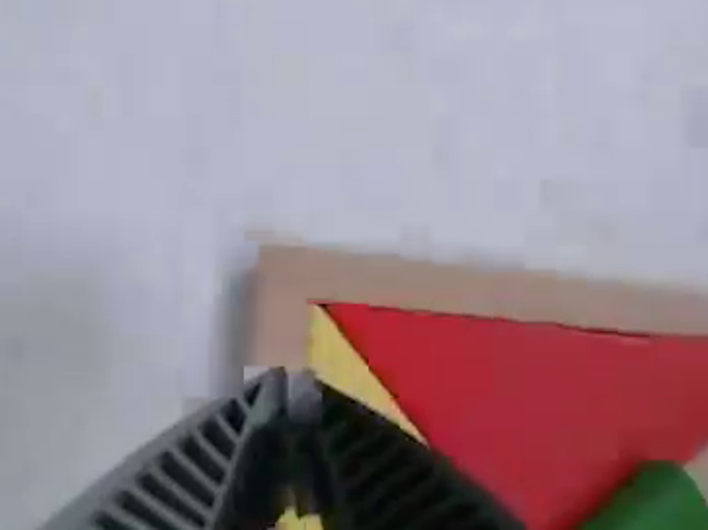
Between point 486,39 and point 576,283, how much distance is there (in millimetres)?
52

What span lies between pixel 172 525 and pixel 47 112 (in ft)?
0.319

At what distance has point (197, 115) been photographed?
168mm

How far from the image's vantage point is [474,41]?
0.177m

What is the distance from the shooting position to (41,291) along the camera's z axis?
0.161 m

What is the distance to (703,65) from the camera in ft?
0.601

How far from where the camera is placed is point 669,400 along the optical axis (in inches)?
6.55

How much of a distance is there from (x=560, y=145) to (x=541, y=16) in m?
0.027

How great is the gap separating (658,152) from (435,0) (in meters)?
0.055

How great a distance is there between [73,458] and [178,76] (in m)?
0.074

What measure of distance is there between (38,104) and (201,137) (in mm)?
31

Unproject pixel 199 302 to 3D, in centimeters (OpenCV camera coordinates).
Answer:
(-2.9, 0.7, 16.5)

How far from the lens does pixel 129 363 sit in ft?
0.533

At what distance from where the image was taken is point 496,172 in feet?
0.575

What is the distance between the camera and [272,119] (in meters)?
0.170

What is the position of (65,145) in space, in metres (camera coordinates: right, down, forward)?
(-0.054, -0.023, 0.164)

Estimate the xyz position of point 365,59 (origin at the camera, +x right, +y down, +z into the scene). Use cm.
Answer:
(0.2, -4.1, 17.4)

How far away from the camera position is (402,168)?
0.567 feet
